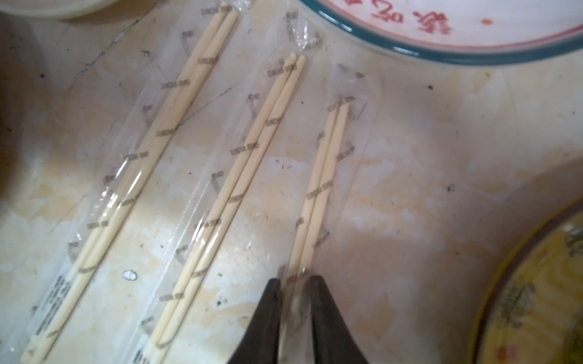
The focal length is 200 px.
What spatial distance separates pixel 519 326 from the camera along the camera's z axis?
0.287ft

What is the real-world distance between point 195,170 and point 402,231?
0.10 meters

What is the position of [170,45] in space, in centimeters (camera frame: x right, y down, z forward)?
(-6.3, -6.4, 10.5)

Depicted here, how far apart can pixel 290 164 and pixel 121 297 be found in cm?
10.9

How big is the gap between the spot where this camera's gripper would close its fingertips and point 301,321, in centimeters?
1.2

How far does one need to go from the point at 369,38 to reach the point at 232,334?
139 millimetres

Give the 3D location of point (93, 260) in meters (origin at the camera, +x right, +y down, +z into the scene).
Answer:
(-0.105, 0.040, 0.106)

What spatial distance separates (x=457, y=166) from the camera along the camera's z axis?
0.10m

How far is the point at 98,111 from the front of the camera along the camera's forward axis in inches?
4.23

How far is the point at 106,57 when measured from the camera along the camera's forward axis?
0.352 feet

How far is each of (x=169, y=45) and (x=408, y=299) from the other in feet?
0.55

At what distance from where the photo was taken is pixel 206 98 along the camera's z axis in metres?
0.10

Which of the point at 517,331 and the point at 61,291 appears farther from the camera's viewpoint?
the point at 61,291

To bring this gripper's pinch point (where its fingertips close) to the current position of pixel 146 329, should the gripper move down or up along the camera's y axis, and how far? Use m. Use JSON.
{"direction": "down", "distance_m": 0.021}

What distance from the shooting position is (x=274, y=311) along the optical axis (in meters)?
0.08

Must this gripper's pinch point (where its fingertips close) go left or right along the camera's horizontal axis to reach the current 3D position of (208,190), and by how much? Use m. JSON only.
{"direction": "left", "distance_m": 0.043}

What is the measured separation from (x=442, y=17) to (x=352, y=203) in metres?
0.09

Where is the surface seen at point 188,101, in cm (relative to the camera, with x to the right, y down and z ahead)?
(-5.3, -3.7, 10.3)

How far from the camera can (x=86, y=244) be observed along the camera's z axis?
107 millimetres

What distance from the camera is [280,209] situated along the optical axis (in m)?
0.10

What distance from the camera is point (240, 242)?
0.10 meters

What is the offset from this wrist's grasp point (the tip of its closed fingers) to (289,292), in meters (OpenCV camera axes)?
(-0.002, 0.000, 0.003)

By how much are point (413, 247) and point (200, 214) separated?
0.10 metres
